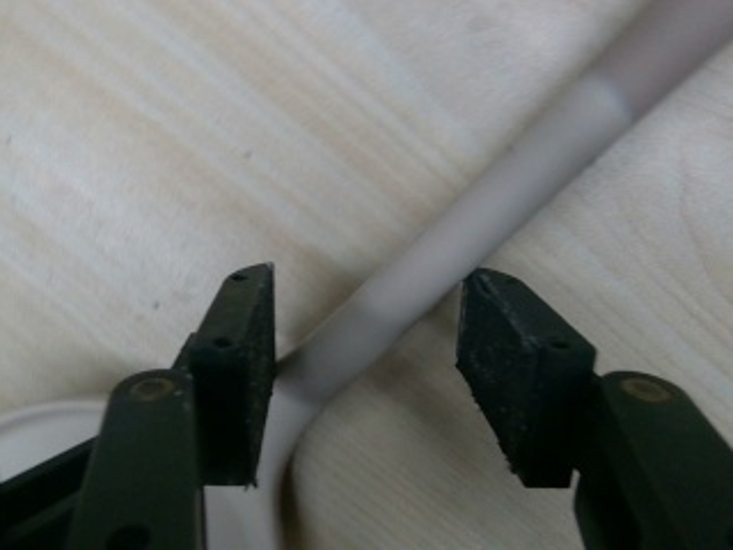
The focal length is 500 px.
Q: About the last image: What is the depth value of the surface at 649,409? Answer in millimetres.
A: Depth: 65 mm.
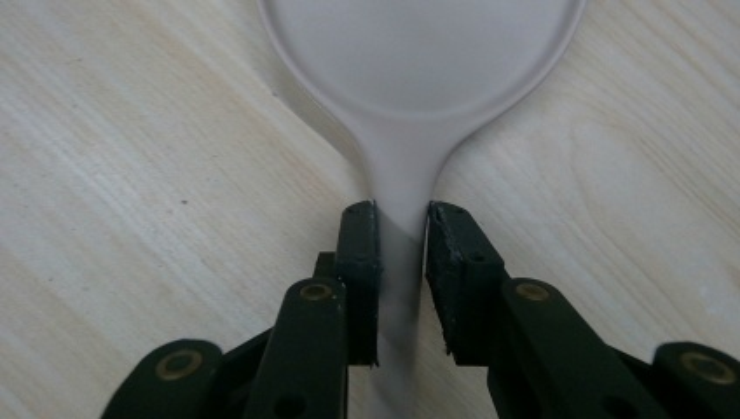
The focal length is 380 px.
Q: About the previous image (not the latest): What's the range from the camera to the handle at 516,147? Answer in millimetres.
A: About 112 mm from the camera.
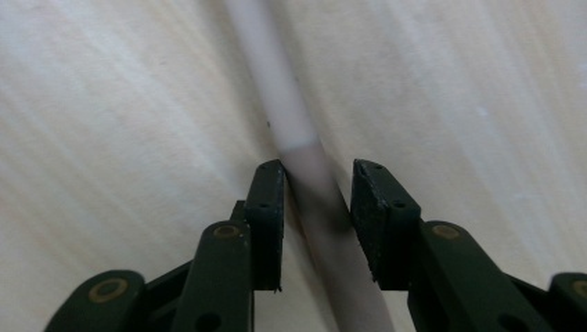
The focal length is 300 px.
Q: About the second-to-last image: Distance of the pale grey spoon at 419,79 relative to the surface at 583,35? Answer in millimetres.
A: Somewhere around 70 mm.
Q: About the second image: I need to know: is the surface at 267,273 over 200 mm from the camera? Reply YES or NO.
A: NO.
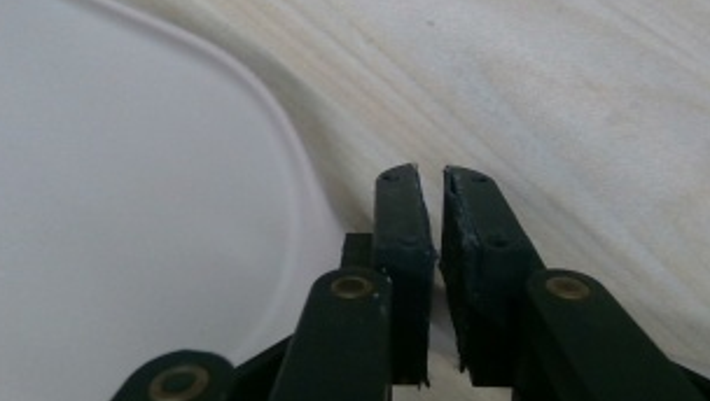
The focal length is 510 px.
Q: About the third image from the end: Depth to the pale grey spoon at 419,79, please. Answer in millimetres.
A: It's about 93 mm away.
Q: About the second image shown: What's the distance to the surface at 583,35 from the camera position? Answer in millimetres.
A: Estimated at 123 mm.
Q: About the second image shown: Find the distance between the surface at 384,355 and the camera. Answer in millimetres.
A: The camera is 94 mm from the surface at 384,355.
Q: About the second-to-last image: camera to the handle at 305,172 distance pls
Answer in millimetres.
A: That's 89 mm.
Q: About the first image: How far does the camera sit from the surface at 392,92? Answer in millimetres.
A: Depth: 111 mm.
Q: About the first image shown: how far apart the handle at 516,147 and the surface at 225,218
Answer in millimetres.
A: Roughly 67 mm in a straight line.
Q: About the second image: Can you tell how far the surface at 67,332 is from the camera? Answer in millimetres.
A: That's 110 mm.
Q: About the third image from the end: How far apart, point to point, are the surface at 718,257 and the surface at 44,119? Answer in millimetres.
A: Looks like 215 mm.
